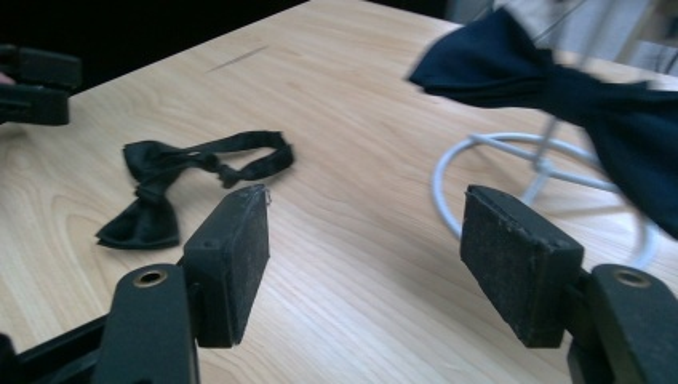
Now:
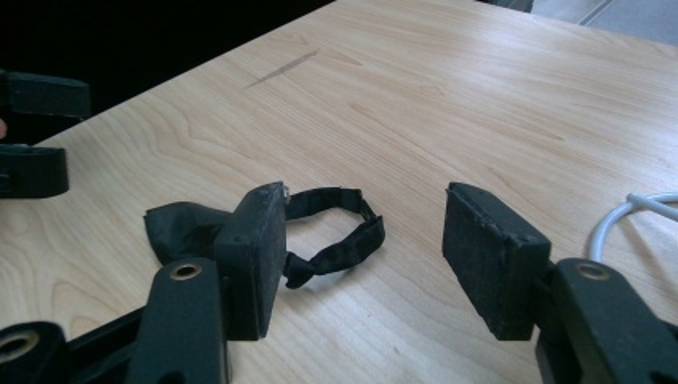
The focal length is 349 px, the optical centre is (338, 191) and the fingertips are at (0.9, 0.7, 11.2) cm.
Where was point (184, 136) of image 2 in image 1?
[155, 105]
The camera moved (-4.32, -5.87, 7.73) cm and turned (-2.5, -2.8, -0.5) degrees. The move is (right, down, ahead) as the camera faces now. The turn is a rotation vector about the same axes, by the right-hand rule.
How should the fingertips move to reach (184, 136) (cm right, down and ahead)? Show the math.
Match in image 1: (155, 105)
Lens distortion: small
Corrected for the turn = (155, 105) rotated by (2.5, 2.8, 0.5) degrees = (175, 89)
Parallax in y = 89 − 136 = -47 px
Pixels from centre = 89 − 191 = -102 px
Depth = (focal length × move down − pixels from centre × move ahead) ÷ parallax = (349 × (-5.87) − (-102) × 7.73) ÷ (-47) = (-2048.63 − (-788.46)) ÷ (-47) = -1260.17 ÷ (-47) = 26.8 cm
Right of the camera = (x − centre x) × depth ÷ focal length = (184 − 338) × 26.8 ÷ 349 = -11.8 cm
Down from the camera = (y − centre y) × depth ÷ focal length = (136 − 191) × 26.8 ÷ 349 = -4.2 cm
Offset = (right, down, depth) − fingertips = (-11.8, -4.2, 26.8) − (0.9, 0.7, 11.2) = (-12.7, -4.9, 15.6) cm
Between the fingers? no
